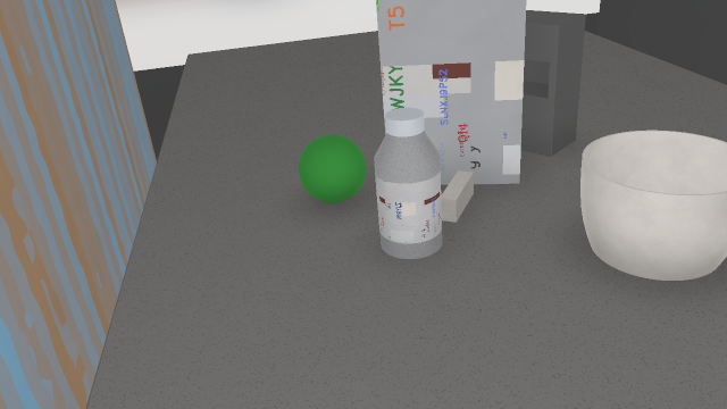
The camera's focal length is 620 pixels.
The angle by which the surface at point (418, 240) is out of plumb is 1°.
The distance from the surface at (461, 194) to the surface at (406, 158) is 110 millimeters.
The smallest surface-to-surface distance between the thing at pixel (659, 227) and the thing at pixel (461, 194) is 105 millimeters.
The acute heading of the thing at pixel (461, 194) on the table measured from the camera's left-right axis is 66°.
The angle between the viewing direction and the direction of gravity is 63°.
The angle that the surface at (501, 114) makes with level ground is 90°.
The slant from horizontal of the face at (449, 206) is 90°.
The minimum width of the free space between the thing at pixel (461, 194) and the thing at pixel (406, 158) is 19 millimeters.
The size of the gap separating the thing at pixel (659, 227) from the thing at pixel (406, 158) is 108 millimeters.
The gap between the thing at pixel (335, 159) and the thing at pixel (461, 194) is 79 millimeters.
